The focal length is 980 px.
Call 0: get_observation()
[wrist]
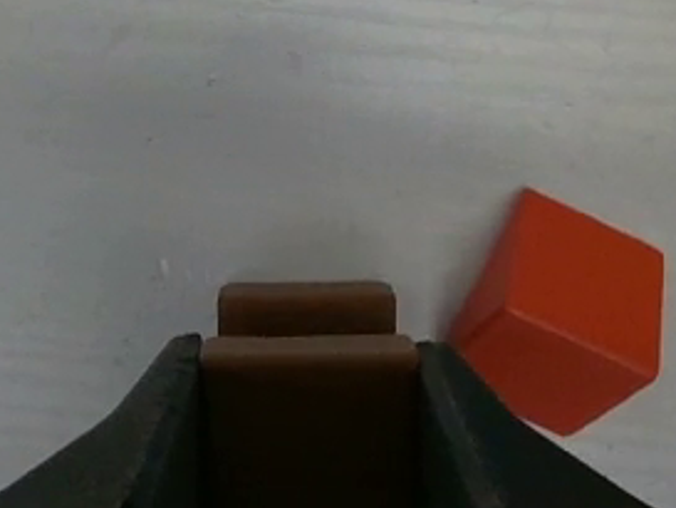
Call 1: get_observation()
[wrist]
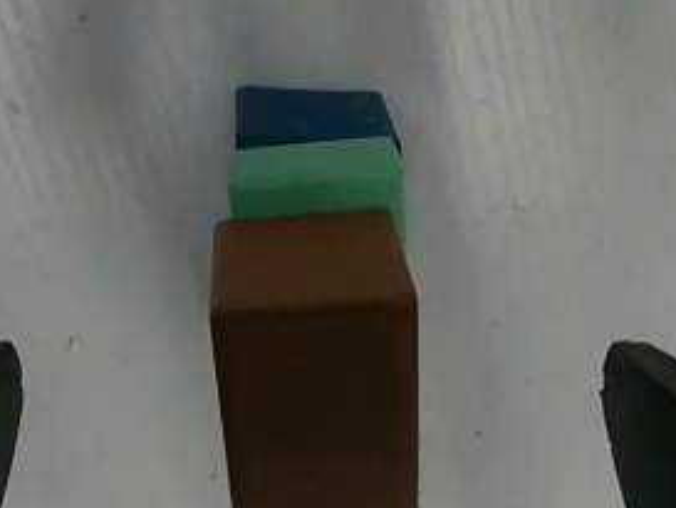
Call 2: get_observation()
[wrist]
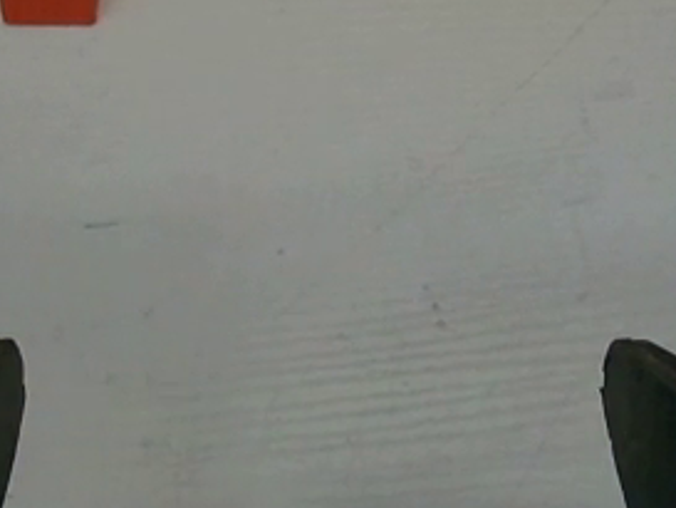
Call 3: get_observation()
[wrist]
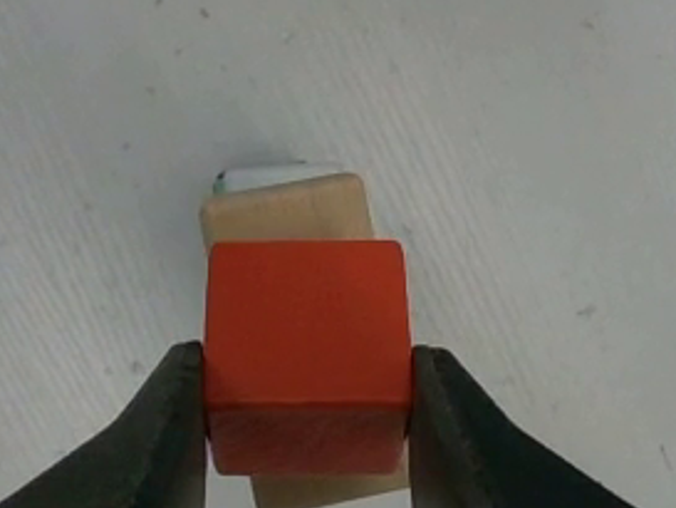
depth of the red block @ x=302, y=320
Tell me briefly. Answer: 14.2 cm.
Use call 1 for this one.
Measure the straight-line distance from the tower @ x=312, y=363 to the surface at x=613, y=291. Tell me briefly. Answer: It comes to 11.1 cm.
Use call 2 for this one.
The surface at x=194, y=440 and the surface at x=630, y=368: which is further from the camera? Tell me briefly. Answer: I think the surface at x=194, y=440.
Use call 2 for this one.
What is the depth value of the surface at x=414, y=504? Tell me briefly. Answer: About 24.2 cm.
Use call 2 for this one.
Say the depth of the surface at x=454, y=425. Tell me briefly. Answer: About 24.7 cm.
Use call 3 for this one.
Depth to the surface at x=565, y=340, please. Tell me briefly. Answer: Maybe 35.2 cm.
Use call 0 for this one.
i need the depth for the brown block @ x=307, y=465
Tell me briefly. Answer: 13.1 cm, roughly.
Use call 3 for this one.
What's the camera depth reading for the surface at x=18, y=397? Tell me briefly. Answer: It's roughly 33.2 cm from the lens.
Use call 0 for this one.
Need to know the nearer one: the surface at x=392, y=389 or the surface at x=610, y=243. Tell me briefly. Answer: The surface at x=392, y=389, I think.
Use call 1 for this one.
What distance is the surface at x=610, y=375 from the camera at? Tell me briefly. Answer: The surface at x=610, y=375 sits about 14.8 cm away.
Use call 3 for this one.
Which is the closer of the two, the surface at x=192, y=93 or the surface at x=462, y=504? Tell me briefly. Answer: The surface at x=462, y=504.
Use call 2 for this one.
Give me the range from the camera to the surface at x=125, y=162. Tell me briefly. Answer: Roughly 27.7 cm from the viewpoint.
